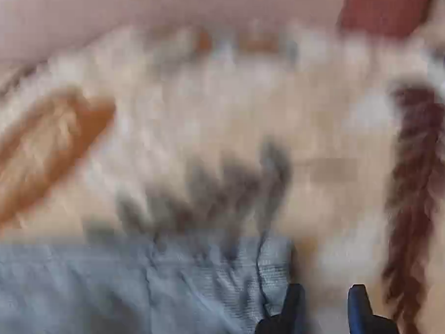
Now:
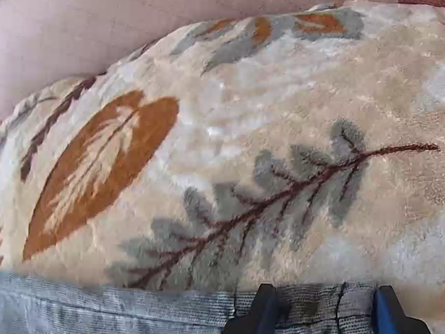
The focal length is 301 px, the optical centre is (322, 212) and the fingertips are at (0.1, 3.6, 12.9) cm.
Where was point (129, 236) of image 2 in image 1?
[60, 233]
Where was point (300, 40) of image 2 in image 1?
[239, 56]
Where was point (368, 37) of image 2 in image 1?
[303, 62]
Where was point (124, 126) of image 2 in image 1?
[59, 121]
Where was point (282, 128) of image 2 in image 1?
[214, 138]
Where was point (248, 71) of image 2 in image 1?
[186, 80]
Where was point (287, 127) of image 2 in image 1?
[219, 138]
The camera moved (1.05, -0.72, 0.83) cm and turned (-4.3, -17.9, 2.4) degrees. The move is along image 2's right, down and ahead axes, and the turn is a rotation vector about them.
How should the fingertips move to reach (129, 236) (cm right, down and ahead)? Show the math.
Same point in image 1: (60, 233)
Lens distortion: too large to triangulate
Depth ≈ 14.7 cm
Right of the camera ≈ -11.1 cm
Down from the camera ≈ 1.3 cm
Offset = (right, down, depth) - fingertips = (-11.1, 1.3, 14.7) - (0.1, 3.6, 12.9) = (-11.2, -2.3, 1.8) cm
If I closed now, would that point be between the fingertips? no
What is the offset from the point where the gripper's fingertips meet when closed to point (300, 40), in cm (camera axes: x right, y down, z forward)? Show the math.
Same point in image 1: (239, 56)
Lens distortion: too large to triangulate
Depth ≈ 19.9 cm
Right of the camera ≈ -1.6 cm
Down from the camera ≈ -12.9 cm
Offset = (right, down, depth) - fingertips = (-1.6, -12.9, 19.9) - (0.1, 3.6, 12.9) = (-1.7, -16.5, 7.0) cm
If I closed now, would that point be between the fingertips? no
